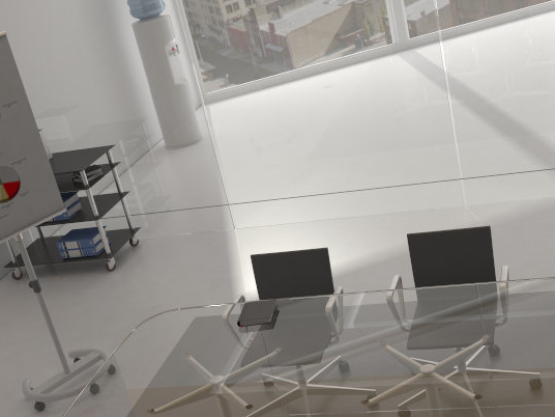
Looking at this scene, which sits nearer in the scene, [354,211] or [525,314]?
[525,314]

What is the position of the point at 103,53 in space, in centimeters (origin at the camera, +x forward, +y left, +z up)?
(720, 133, 118)

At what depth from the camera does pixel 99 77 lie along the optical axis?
7295 mm

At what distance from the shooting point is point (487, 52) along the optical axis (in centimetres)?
640

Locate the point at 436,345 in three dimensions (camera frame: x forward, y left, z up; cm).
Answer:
(370, -65, -56)

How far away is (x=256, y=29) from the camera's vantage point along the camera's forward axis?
22.3ft

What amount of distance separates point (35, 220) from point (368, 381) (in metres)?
2.55

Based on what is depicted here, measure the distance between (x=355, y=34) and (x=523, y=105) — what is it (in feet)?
4.25

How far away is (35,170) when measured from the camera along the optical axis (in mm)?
5315

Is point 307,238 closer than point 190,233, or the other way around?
point 307,238

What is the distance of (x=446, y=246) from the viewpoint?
15.0ft

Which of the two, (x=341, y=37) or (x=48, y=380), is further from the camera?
(x=341, y=37)

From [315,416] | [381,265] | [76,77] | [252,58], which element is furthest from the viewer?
[76,77]

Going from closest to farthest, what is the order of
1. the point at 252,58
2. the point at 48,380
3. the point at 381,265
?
the point at 48,380 < the point at 381,265 < the point at 252,58

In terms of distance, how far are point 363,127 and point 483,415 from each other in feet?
12.8

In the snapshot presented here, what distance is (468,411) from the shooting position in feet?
10.6

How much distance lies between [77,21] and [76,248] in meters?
1.73

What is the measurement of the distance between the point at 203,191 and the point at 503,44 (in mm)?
2623

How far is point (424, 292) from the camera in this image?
4167 mm

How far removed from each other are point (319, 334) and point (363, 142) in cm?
311

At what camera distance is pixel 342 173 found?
23.2ft

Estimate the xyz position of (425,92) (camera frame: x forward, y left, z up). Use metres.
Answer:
(6.64, -1.07, 0.83)

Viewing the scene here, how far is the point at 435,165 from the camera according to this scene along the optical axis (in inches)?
269
